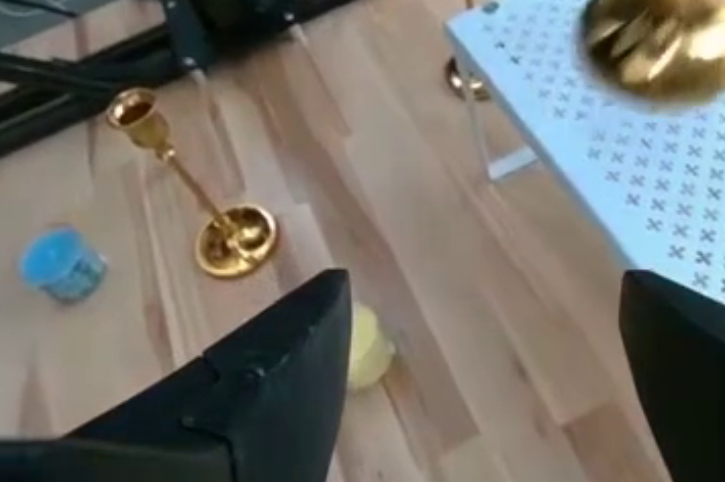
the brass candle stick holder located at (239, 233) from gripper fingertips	44.4 cm.
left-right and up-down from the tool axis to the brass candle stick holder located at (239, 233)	16.3 cm to the left; 16.5 cm down.
